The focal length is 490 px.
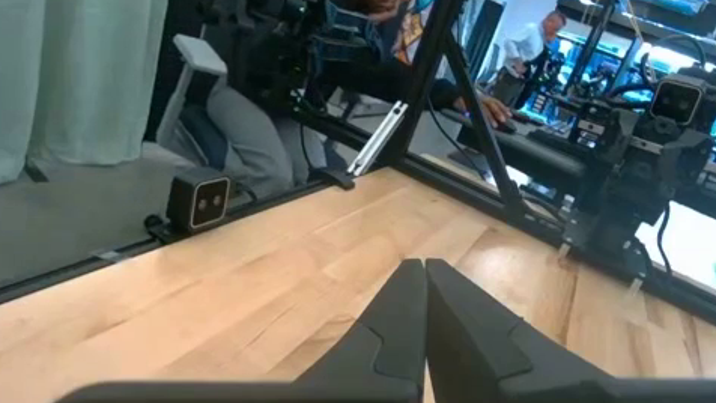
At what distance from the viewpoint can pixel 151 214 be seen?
447 millimetres

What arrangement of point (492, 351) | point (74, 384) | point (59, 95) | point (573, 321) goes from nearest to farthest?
point (492, 351) < point (74, 384) < point (573, 321) < point (59, 95)

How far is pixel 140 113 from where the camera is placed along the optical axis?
7.975 ft

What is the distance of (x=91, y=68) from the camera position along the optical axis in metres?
2.08

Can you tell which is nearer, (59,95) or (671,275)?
(671,275)

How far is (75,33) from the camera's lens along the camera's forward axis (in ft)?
6.37

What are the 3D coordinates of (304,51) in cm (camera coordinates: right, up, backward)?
(-9.3, 26.4, -85.7)

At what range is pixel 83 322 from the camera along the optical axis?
318 millimetres

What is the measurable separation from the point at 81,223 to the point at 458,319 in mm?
2158

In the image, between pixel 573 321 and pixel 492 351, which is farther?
pixel 573 321

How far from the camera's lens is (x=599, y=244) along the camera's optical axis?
27.89 inches

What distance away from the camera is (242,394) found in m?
0.04

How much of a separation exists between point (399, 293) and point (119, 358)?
0.28 meters

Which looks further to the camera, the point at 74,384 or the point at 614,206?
the point at 614,206

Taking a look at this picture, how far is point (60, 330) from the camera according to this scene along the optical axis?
30.7cm

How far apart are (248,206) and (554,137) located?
2.772 ft

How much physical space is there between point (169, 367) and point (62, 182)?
2204mm

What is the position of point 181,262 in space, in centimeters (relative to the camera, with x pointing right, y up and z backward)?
(-14.4, -5.0, -40.8)

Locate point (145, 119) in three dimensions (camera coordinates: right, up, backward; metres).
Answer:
(-1.063, 0.413, -2.478)

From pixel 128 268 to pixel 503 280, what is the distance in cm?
39.4

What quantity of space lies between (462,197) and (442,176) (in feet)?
0.17

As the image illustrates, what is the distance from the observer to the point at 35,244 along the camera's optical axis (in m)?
1.74

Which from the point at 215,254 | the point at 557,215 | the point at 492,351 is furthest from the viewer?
the point at 557,215
